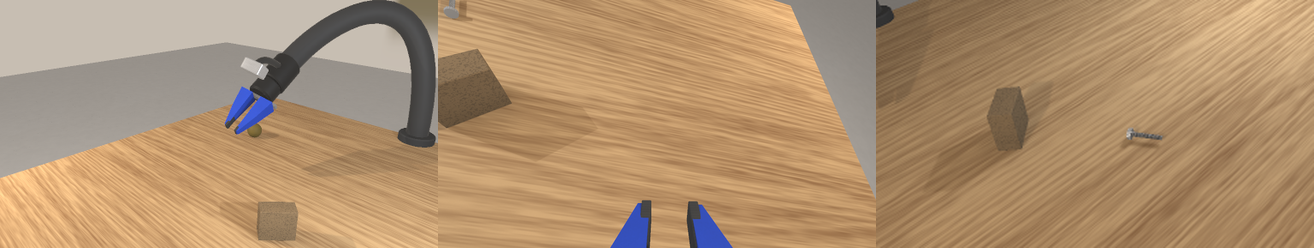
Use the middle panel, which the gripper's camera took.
How far off is the bolt located at x=451, y=10 from the fingertips in each gripper direction, in centimetres? Reply in plain English.
Using the gripper's own axes, the move from the fingertips to the bolt located at x=451, y=10 is 28.2 cm left, 11.9 cm up and 21.3 cm forward.
After a 6 cm push forward along its pointing axis, is the end effector still shy of the box located at x=467, y=88?
yes
Should the TCP slide left or right to align with the box located at x=467, y=88? Reply in plain English.
To reach the box located at x=467, y=88, the hand has to go left.
